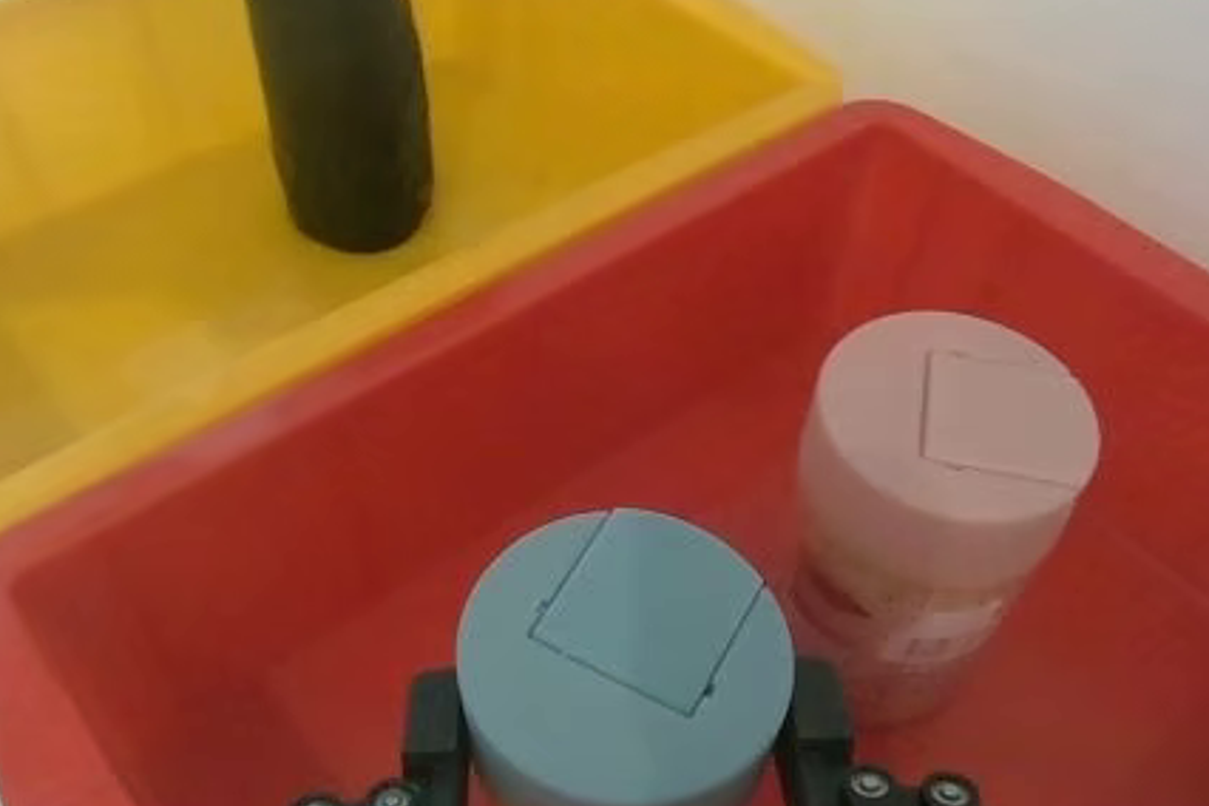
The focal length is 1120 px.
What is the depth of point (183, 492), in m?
0.193
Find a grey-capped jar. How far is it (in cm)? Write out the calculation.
Position in the image: (617, 685)
Edges: (460, 623), (759, 772)
Apparent size = √((759 − 460)² + (772 − 623)²) = 334 px
Real size ≈ 4.4 cm
Distance = focal length × real size ÷ apparent size = 1120 × 4.4 ÷ 334 = 14.8 cm
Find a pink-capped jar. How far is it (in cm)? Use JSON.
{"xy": [937, 503], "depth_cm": 16.5}
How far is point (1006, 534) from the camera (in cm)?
16.5
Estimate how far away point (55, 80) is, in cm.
31.1
